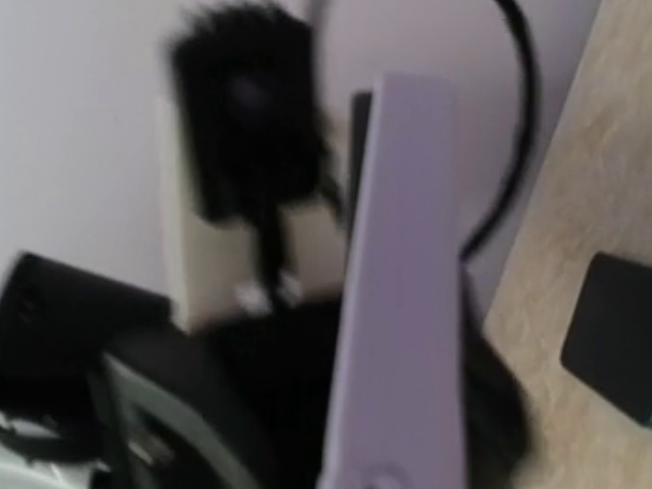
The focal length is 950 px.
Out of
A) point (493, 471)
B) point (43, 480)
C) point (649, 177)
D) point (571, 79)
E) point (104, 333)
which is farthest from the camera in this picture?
point (571, 79)

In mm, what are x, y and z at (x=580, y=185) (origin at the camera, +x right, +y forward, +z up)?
(171, 623, 40)

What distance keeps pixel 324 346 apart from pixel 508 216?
56.8cm

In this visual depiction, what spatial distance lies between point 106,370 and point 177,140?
5.8 centimetres

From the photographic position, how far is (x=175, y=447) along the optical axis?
0.684 ft

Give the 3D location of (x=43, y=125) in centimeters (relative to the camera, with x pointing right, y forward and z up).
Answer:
(-23.1, 75.9, 9.7)

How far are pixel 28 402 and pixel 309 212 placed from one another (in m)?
0.12

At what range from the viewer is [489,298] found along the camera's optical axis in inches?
31.29

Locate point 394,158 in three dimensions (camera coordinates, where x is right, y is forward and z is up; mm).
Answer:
(8, 116, 11)

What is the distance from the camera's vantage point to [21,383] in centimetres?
29.8

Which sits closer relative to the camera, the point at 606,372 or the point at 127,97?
the point at 606,372

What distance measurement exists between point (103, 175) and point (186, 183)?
56.1cm

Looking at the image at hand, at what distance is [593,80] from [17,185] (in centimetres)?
46.9

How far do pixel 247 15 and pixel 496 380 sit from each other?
10.7 cm

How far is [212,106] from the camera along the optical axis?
8.95 inches

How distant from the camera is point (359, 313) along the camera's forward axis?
0.09m

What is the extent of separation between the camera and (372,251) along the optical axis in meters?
0.10

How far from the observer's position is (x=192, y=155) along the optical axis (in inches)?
9.01

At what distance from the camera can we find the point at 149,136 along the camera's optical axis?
0.76 m

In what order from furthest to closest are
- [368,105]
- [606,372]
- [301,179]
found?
1. [606,372]
2. [301,179]
3. [368,105]

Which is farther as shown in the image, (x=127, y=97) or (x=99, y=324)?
(x=127, y=97)

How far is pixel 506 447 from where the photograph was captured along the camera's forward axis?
0.563ft
